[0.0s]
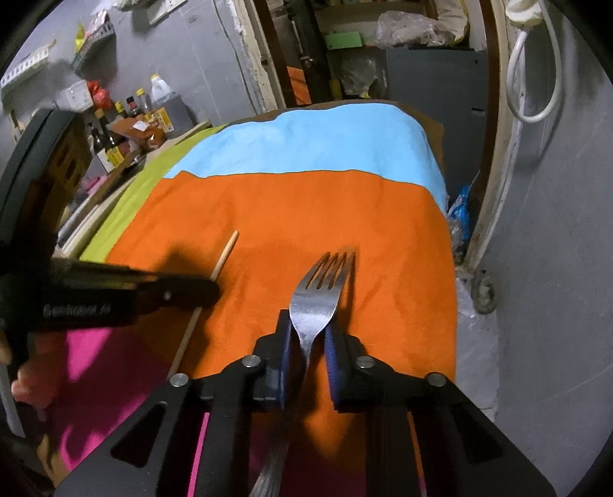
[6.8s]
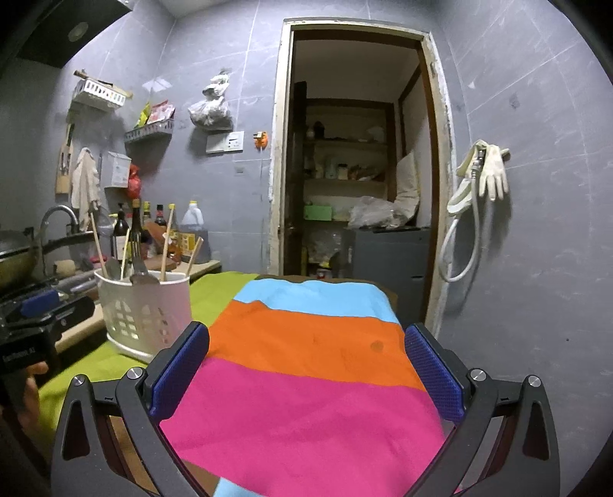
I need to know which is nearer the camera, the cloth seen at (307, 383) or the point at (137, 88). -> the cloth seen at (307, 383)
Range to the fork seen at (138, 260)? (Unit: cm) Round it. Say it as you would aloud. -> twenty-four centimetres
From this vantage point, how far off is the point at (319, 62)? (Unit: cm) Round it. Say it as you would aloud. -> one hundred forty-nine centimetres
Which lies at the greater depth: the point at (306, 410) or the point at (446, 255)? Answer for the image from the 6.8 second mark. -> the point at (446, 255)
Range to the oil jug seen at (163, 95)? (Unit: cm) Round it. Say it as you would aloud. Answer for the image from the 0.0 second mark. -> fifty-two centimetres
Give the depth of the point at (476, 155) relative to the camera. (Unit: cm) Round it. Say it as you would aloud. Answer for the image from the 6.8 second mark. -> sixty-three centimetres
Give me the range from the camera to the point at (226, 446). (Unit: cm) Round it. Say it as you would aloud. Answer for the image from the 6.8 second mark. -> sixteen centimetres
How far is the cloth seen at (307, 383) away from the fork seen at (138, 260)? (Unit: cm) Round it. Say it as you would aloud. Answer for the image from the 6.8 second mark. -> twenty-six centimetres
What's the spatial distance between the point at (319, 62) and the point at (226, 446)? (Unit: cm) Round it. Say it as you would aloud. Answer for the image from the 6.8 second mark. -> two hundred twenty-five centimetres
